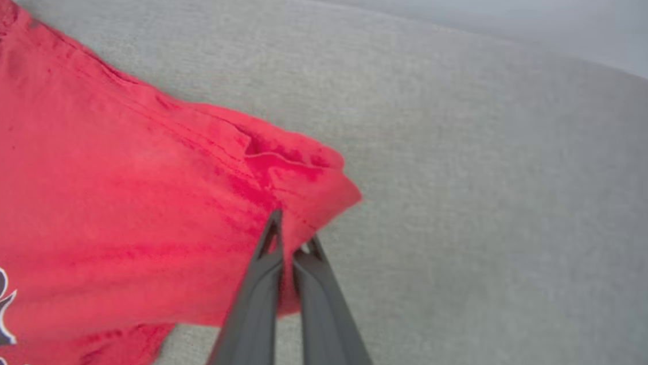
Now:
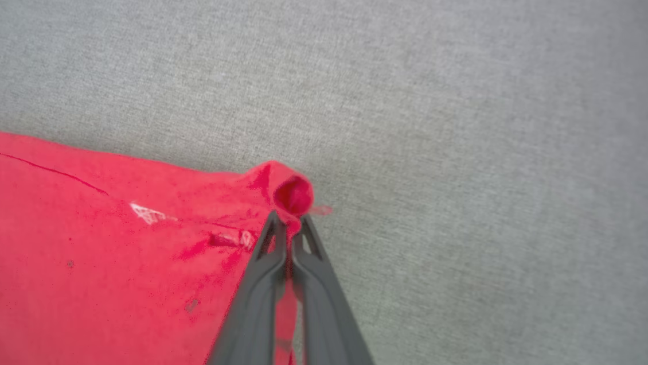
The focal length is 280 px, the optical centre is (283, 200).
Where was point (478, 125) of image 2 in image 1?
[376, 229]
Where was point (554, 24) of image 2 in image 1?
[439, 128]
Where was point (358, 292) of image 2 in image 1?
out of view
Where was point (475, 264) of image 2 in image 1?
[380, 346]
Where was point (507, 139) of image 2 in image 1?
[400, 238]
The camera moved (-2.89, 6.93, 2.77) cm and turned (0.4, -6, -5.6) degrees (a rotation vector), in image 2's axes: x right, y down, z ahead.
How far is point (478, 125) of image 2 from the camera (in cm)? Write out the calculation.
Same point in image 1: (376, 229)
Lens distortion: small
Corrected for the turn = (376, 229) rotated by (-0.4, 6, 5.6) degrees = (406, 243)
Shift in y = 243 − 125 = 118 px
Pixels from centre = 243 − 200 = 43 px
Depth = (focal length × move down − pixels from centre × move ahead) ÷ shift = (280 × 6.93 − 43 × 2.77) ÷ 118 = (1940.4 − 119.11) ÷ 118 = 1821.29 ÷ 118 = 15.4 cm
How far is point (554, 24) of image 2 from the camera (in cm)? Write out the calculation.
Same point in image 1: (439, 128)
Lens distortion: too large to triangulate
Depth by eye ≈ 16.0 cm
